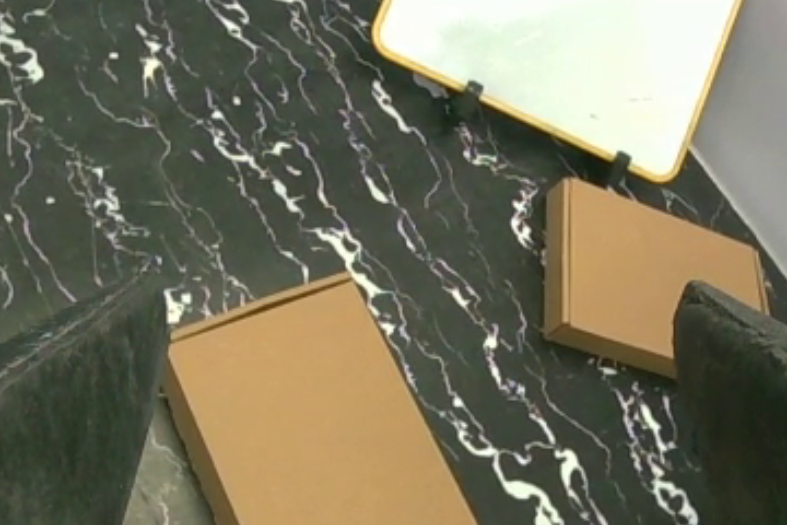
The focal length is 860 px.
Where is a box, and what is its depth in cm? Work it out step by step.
Location: (342, 512)
Edges: (217, 524), (423, 422)
Span in the image = √((423 − 217)² + (524 − 422)²) = 230 px
Actual span ≈ 13.3 cm
Depth = focal length × actual span ÷ span in the image = 860 × 13.3 ÷ 230 = 49.7 cm
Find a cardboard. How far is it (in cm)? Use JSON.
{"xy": [624, 259], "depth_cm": 68.1}
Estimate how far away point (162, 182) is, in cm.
57.2
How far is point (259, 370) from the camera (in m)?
0.499
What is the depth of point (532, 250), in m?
0.683
